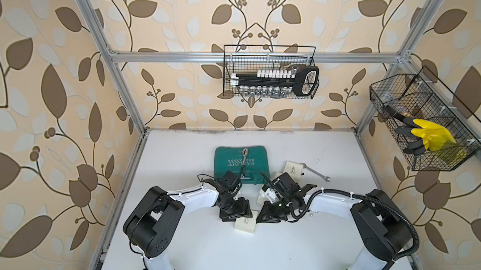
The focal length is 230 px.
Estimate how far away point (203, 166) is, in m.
1.071
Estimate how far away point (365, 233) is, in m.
0.488
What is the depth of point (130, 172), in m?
1.119
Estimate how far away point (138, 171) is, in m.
1.076
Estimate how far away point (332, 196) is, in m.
0.594
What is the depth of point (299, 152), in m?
1.123
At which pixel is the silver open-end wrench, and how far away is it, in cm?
(327, 178), 103.2 cm
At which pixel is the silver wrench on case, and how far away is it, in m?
(244, 152), 1.048 m
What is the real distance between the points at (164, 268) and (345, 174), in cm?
84.9
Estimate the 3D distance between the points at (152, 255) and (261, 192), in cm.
50.5
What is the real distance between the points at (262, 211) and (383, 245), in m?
0.443
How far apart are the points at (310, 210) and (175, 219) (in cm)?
39.2
